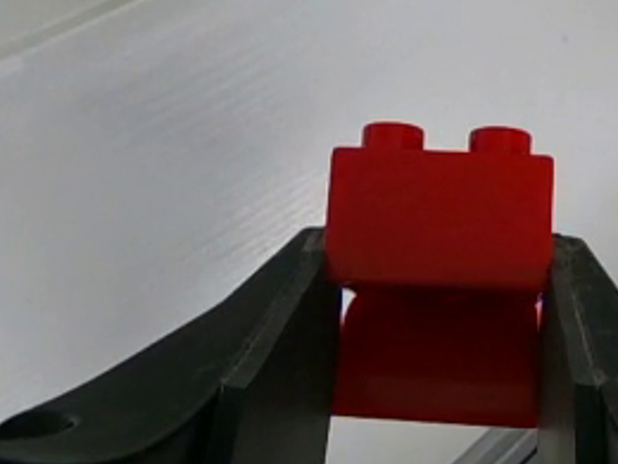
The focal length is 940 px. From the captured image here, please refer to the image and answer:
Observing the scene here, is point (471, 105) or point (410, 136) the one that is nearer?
point (410, 136)

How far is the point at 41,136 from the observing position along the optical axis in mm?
308

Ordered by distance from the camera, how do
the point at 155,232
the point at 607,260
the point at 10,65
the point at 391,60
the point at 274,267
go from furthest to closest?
the point at 607,260 > the point at 391,60 > the point at 155,232 > the point at 10,65 > the point at 274,267

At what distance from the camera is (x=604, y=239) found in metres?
0.442

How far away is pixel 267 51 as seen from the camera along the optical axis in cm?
34.0

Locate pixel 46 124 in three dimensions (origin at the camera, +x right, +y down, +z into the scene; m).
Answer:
(-0.081, -0.034, 0.308)

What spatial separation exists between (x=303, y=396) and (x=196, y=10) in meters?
0.231

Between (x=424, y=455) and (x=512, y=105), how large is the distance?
0.155 m

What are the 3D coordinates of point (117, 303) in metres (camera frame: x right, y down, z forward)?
(-0.062, 0.023, 0.329)

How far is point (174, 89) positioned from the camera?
0.326m

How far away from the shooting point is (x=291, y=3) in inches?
13.45

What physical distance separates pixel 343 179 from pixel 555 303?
0.037 metres

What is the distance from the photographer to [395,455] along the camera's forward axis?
0.398 m

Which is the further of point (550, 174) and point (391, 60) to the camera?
point (391, 60)

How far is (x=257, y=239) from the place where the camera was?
350mm

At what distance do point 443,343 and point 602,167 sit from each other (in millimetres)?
322

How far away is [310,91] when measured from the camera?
0.351 meters

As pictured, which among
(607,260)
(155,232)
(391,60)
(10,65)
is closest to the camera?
(10,65)

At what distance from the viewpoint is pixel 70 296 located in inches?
12.62

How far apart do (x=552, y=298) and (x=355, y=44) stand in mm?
258

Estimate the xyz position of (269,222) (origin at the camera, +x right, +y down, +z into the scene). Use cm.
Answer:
(-1.3, -0.4, 35.2)

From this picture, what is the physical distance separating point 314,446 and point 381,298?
25mm

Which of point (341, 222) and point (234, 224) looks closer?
point (341, 222)
